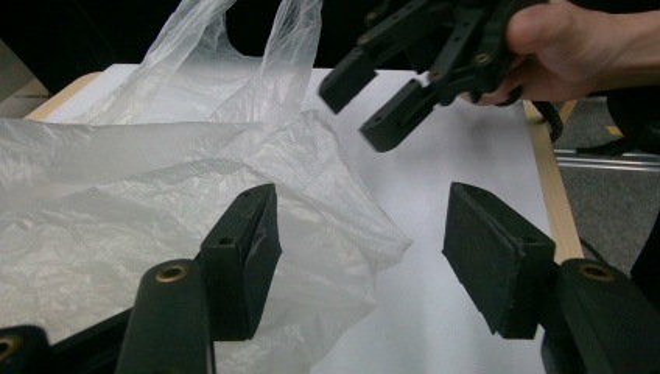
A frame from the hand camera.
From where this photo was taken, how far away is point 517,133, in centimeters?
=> About 28.9cm from the camera.
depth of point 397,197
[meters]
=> The camera is 0.253m from point 397,197.
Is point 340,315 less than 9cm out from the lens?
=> no
